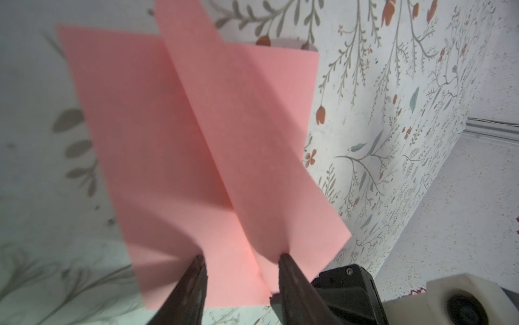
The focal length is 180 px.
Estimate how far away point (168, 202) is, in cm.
7.3
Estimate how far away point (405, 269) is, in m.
0.581
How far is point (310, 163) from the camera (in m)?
0.123
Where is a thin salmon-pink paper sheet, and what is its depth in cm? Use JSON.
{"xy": [195, 106], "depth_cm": 6.5}
